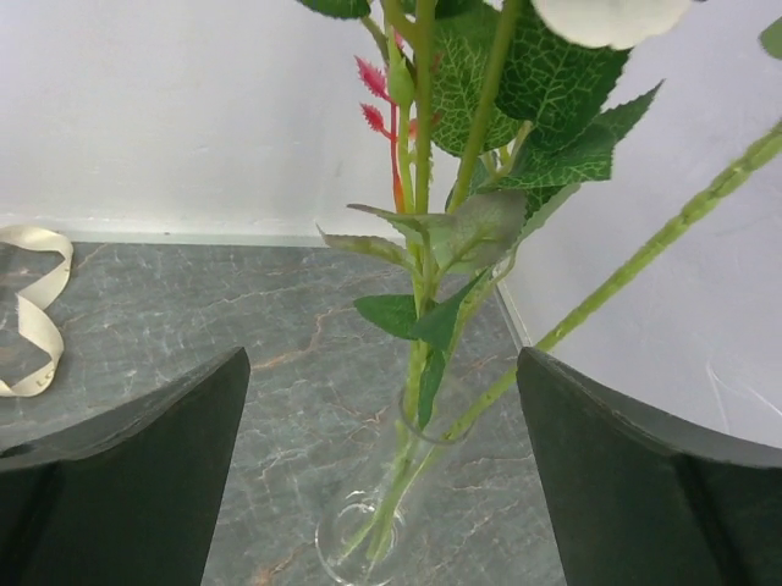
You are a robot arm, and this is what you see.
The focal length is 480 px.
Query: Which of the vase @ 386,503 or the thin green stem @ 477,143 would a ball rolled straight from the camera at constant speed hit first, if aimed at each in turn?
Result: the thin green stem
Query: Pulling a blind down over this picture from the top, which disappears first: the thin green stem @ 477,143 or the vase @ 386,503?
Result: the thin green stem
